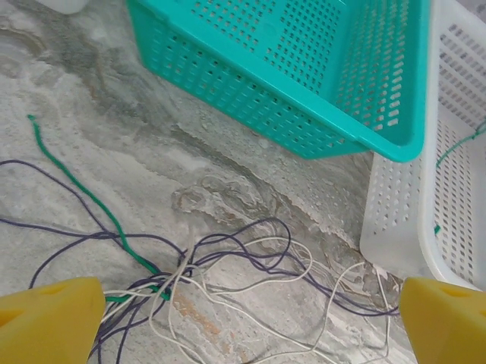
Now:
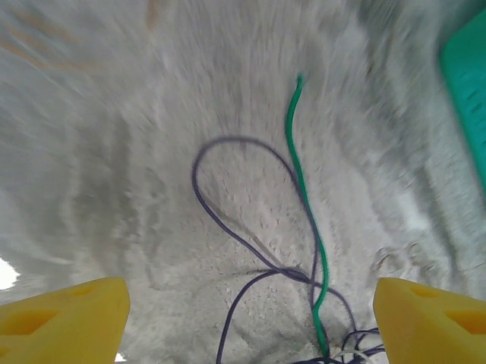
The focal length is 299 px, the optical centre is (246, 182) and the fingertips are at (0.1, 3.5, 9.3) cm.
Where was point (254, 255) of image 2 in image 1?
[59, 234]
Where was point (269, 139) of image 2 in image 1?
[31, 160]
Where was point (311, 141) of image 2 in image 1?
[67, 148]
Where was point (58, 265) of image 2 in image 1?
out of view
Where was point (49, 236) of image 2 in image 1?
out of view
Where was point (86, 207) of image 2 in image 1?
out of view
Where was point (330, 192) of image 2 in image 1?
[103, 173]
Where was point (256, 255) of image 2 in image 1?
[61, 234]
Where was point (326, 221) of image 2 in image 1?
[110, 192]
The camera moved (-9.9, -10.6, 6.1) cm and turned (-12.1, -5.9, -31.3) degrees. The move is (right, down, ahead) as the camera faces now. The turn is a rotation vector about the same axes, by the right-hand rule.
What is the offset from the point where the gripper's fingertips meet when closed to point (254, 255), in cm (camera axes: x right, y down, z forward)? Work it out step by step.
Match in image 1: (59, 234)
Lens distortion: small
Corrected for the turn = (59, 234) rotated by (12.1, 5.9, 31.3) degrees = (112, 80)
Parallax in y = 80 − 255 = -175 px
Pixels from centre = 80 − 182 = -102 px
Depth = (focal length × move down − pixels from centre × move ahead) / parallax = (299 × (-10.6) − (-102) × 6.1) / (-175) = (-3169.4 − (-622.2)) / (-175) = -2547.2 / (-175) = 14.6 cm
Right of the camera = (x − centre x) × depth / focal length = (254 − 246) × 14.6 / 299 = 0.4 cm
Down from the camera = (y − centre y) × depth / focal length = (255 − 182) × 14.6 / 299 = 3.6 cm
Offset = (right, down, depth) − fingertips = (0.4, 3.6, 14.6) − (0.1, 3.5, 9.3) = (0.3, 0.1, 5.3) cm
Is that point where the fingertips would close? no
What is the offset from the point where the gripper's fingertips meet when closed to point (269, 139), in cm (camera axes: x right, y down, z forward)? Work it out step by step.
Match in image 1: (31, 160)
Lens distortion: small
Corrected for the turn = (31, 160) rotated by (12.1, 5.9, 31.3) degrees = (118, -3)
Parallax in x = 118 − 269 = -151 px
Pixels from centre = 118 − 246 = -128 px
Depth = (focal length × move right − pixels from centre × move ahead) / parallax = (299 × (-9.9) − (-128) × 6.1) / (-151) = (-2960.1 − (-780.8)) / (-151) = -2179.3 / (-151) = 14.4 cm
Right of the camera = (x − centre x) × depth / focal length = (269 − 246) × 14.4 / 299 = 1.1 cm
Down from the camera = (y − centre y) × depth / focal length = (139 − 182) × 14.4 / 299 = -2.1 cm
Offset = (right, down, depth) − fingertips = (1.1, -2.1, 14.4) − (0.1, 3.5, 9.3) = (1.0, -5.6, 5.1) cm
Is that point where the fingertips would close? no
